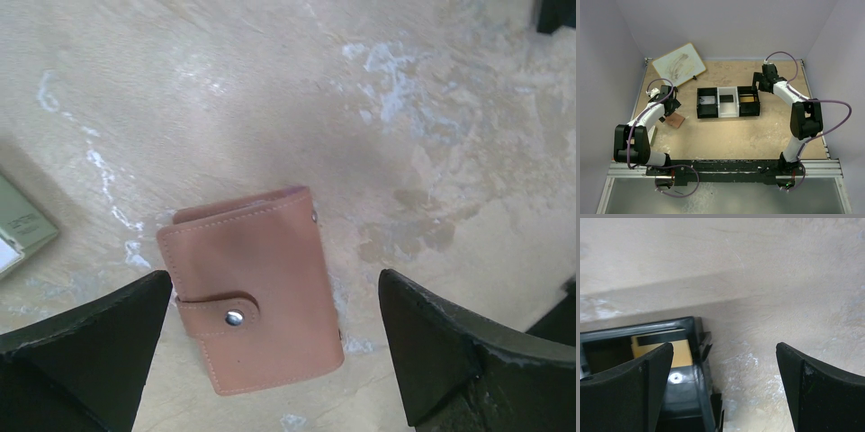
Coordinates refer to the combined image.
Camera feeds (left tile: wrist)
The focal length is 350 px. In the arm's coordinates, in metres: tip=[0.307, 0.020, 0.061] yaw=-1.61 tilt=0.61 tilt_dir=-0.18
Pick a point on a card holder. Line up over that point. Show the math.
Card holder: pixel (253, 291)
Going straight down, the gripper lands at: (269, 256)
Error right in the image: about -0.009 m
Error up in the image: about -0.019 m
Image right, in the arm's axes = (cos(yaw), sin(yaw)) = (cos(-1.61), sin(-1.61)) = (-0.039, -0.999)
Image up, in the arm's axes = (-sin(yaw), cos(yaw)) = (0.999, -0.039)
Move = error right * image right + error up * image up = -0.009 * (-0.039, -0.999) + (-0.019) * (0.999, -0.039) = (-0.019, 0.010) m
Goal = tip + move = (0.307, 0.020) + (-0.019, 0.010) = (0.288, 0.030) m
Distance to move = sqrt((-0.019)^2 + 0.010^2) = 0.021 m
Already lined up (within 0.02 m)? 0.021 >= 0.02, so no
